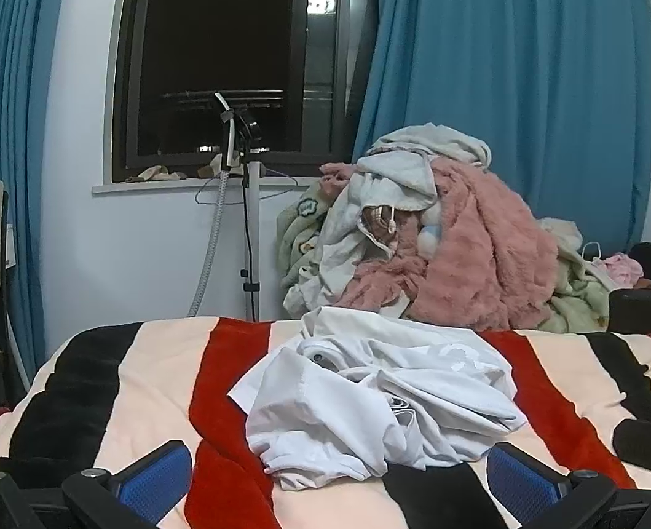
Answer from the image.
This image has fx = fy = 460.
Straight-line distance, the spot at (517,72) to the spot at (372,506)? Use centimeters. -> 179.5
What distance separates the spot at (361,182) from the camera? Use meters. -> 1.304
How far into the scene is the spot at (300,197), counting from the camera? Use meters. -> 1.577
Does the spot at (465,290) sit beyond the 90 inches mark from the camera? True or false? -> False
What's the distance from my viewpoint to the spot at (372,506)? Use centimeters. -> 29.3
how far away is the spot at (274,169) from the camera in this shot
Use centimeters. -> 175.3
